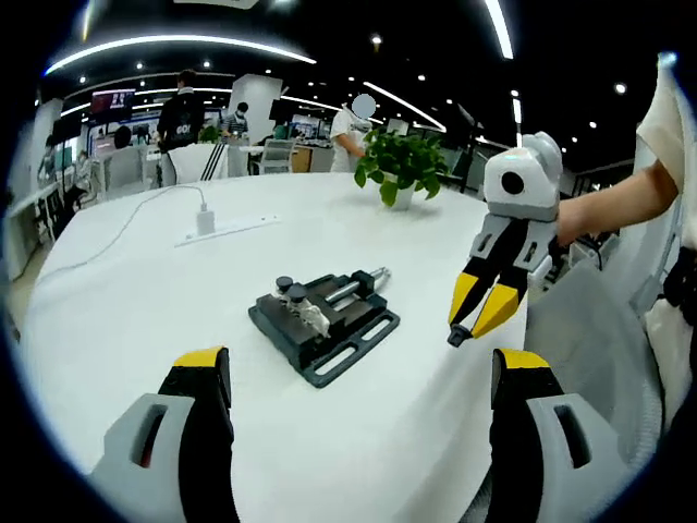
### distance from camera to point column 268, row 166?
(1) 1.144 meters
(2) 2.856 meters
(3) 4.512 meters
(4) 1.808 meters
2

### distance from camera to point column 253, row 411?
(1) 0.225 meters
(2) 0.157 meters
2

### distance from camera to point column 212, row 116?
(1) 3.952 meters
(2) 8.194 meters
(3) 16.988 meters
1

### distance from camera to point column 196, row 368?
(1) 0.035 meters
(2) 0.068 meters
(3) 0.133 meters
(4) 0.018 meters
2

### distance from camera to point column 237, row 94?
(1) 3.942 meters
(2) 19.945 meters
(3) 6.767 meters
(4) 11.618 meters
1

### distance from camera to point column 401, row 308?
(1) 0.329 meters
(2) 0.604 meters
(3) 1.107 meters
1

